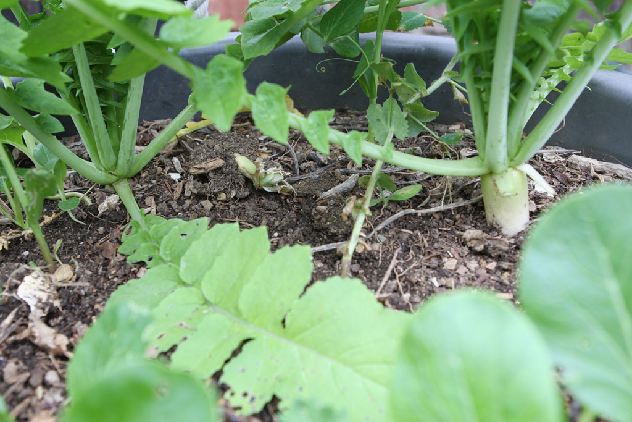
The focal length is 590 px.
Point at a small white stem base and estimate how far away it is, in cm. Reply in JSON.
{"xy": [506, 200], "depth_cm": 41.5}
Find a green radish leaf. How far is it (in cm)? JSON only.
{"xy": [60, 32], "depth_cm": 31.2}
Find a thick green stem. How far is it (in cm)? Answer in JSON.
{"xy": [402, 157], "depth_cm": 40.2}
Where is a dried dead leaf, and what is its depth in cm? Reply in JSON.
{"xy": [38, 293], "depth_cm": 38.0}
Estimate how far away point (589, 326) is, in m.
0.251
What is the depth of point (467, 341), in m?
0.223
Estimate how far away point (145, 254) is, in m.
0.376
